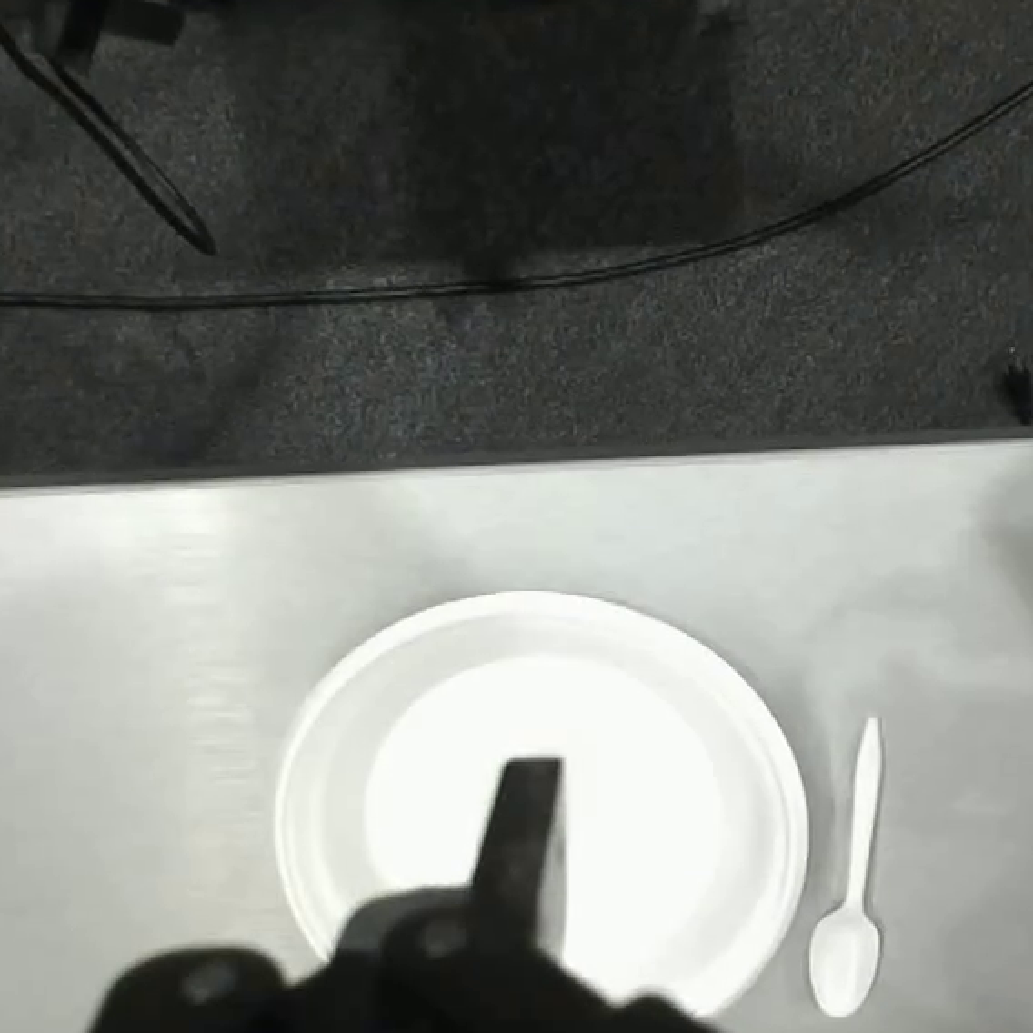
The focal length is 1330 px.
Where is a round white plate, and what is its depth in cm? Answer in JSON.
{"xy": [513, 675], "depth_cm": 55.7}
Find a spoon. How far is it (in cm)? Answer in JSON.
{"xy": [844, 942], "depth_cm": 59.9}
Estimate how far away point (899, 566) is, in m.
0.54
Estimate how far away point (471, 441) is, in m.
1.31
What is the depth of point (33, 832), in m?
0.58
